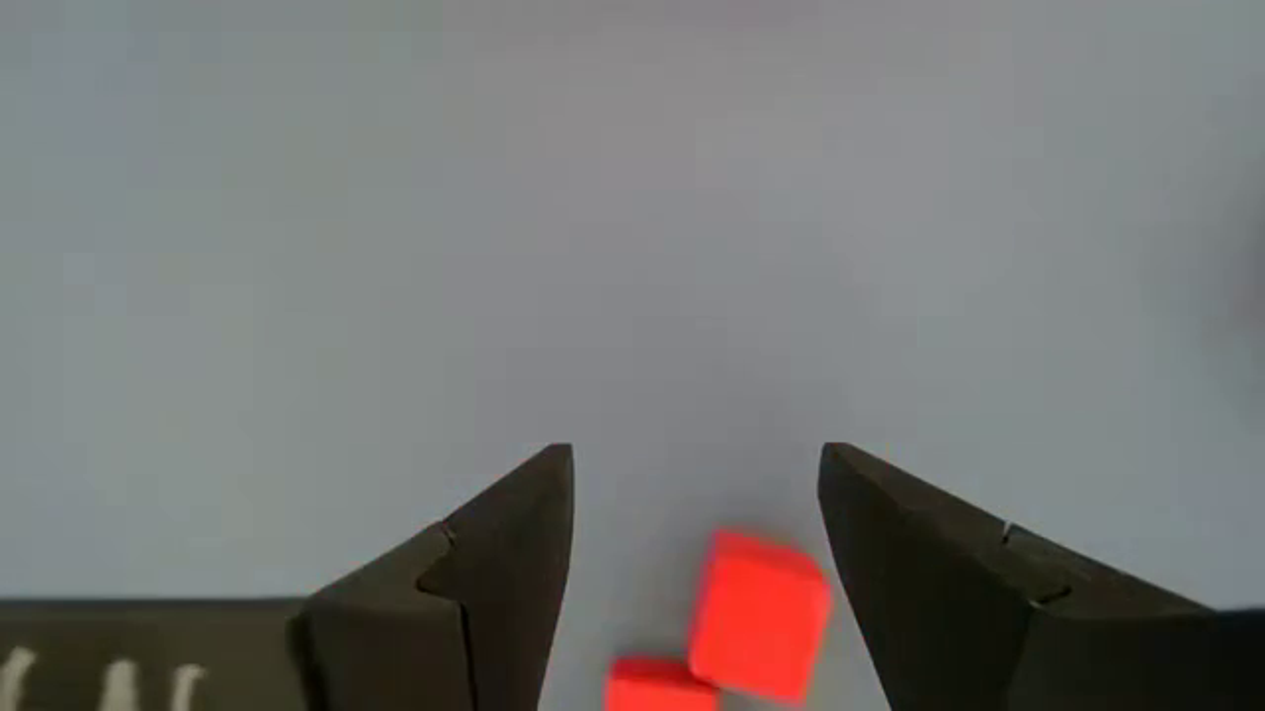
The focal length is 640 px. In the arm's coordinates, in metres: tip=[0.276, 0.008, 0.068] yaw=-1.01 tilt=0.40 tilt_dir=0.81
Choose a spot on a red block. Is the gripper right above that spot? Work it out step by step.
Red block: at (761, 613)
Going straight down, the gripper lands at: (697, 430)
Offset right in the picture ≈ 0.016 m
Offset up in the picture ≈ -0.042 m
Picture right, in the arm's axes = (cos(yaw), sin(yaw)) = (cos(-1.01), sin(-1.01)) = (0.532, -0.847)
Picture up, in the arm's axes = (-sin(yaw), cos(yaw)) = (0.847, 0.532)
Move = offset right · picture right + offset up · picture up = 0.016 · (0.532, -0.847) + (-0.042) · (0.847, 0.532) = (-0.027, -0.036) m
Goal = tip + move = (0.276, 0.008) + (-0.027, -0.036) = (0.249, -0.028) m
Distance to move = √((-0.027)² + (-0.036)²) = 0.045 m
Lined up (within 0.02 m)? 0.045 ≥ 0.02, so no
